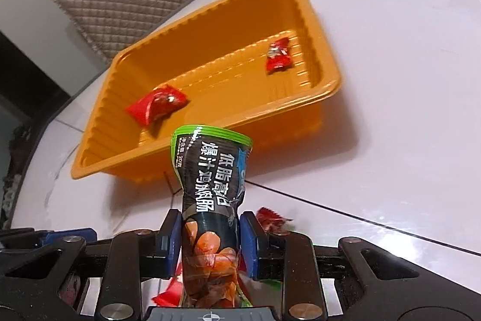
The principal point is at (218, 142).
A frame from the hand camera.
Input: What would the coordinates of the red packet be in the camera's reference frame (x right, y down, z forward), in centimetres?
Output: -6.5, -4.4, 38.1
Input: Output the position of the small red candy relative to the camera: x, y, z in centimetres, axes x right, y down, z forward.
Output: 7.2, -9.3, 33.3
